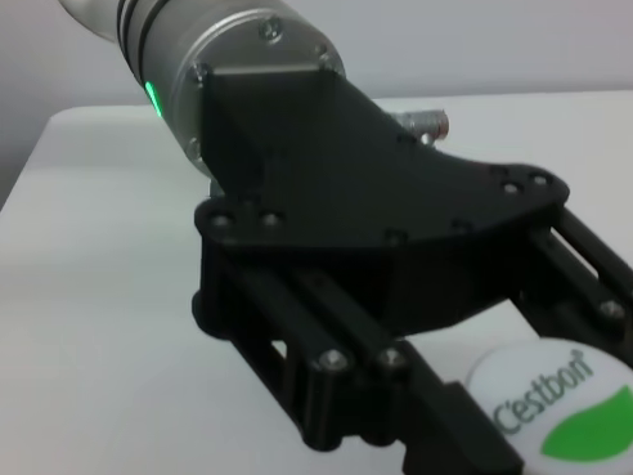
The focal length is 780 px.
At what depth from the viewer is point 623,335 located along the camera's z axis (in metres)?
0.171

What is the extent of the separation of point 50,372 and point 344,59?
0.408 meters

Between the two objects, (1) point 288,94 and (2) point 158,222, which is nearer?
(1) point 288,94

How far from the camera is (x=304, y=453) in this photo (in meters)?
0.376

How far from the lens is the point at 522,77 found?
0.730m

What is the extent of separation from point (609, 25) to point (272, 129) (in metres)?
0.585

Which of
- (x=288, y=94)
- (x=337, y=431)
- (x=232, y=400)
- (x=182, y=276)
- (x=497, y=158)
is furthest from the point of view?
(x=497, y=158)

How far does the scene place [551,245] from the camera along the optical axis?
0.191 m

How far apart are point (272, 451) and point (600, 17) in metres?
0.521

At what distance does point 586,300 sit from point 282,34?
0.136m

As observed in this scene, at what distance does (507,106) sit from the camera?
71.4cm

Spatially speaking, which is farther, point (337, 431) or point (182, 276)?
point (182, 276)

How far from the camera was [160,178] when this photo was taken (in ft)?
1.968

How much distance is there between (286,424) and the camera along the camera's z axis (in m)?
0.391

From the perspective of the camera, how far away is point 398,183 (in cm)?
19.4

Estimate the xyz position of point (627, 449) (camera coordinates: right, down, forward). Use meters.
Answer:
(0.055, 0.038, 0.141)

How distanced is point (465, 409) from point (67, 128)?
0.599 metres

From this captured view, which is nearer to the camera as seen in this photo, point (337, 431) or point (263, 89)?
point (337, 431)

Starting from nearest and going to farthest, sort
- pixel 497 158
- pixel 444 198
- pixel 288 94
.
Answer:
pixel 444 198 < pixel 288 94 < pixel 497 158

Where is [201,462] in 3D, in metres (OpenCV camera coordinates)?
(-0.054, 0.106, 0.371)

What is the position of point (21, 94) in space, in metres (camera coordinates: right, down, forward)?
(-0.265, -0.128, 0.698)

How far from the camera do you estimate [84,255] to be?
20.20 inches
